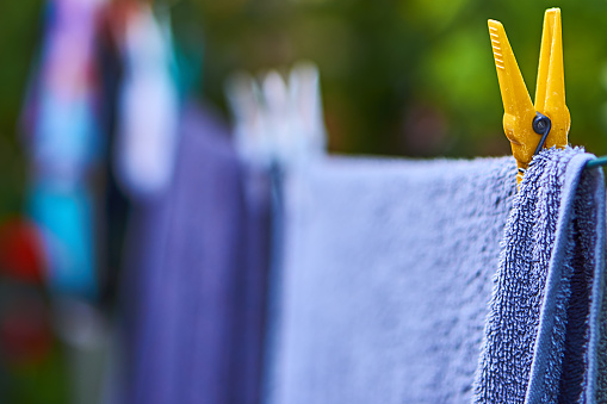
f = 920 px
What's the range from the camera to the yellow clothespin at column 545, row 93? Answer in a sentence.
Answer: The yellow clothespin at column 545, row 93 lies at roughly 14.2 in from the camera.
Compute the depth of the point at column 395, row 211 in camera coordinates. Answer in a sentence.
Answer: From the viewpoint of this photo, the point at column 395, row 211 is 17.1 in away.
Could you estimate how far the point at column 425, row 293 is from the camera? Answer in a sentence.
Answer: In this image, the depth of the point at column 425, row 293 is roughly 16.1 in.
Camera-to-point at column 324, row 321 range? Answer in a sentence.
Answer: The point at column 324, row 321 sits 19.5 in from the camera.
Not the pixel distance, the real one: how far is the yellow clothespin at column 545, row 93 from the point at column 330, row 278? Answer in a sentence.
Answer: A straight line from the yellow clothespin at column 545, row 93 to the point at column 330, row 278 would be 6.9 in long.
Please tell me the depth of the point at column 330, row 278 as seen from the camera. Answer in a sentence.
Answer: The camera depth at the point at column 330, row 278 is 19.5 in.
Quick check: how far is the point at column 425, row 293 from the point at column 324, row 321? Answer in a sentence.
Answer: As the crow flies, the point at column 425, row 293 to the point at column 324, row 321 is 3.9 in.
